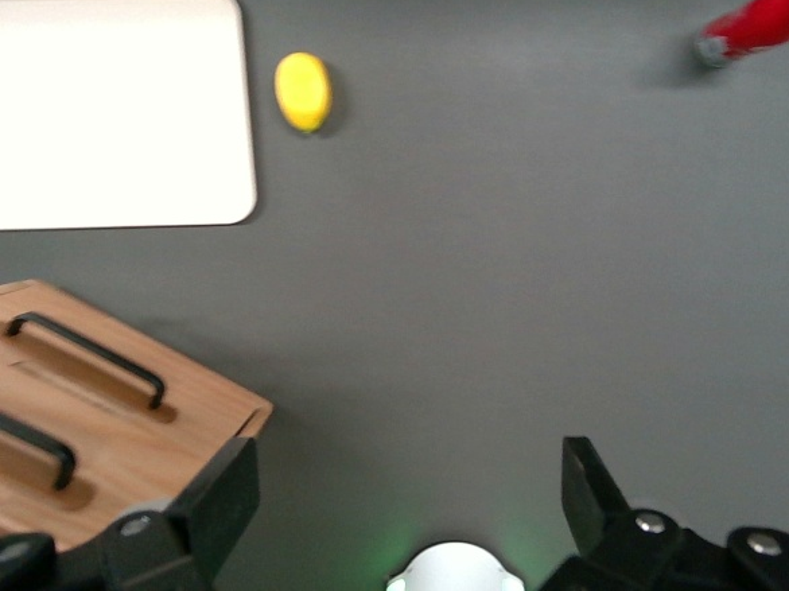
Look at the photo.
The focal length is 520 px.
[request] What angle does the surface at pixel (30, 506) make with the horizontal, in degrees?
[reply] 89
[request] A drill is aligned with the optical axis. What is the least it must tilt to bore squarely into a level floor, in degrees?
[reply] 15
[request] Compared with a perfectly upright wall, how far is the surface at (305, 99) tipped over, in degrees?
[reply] 88
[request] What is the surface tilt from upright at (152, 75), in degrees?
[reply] 90
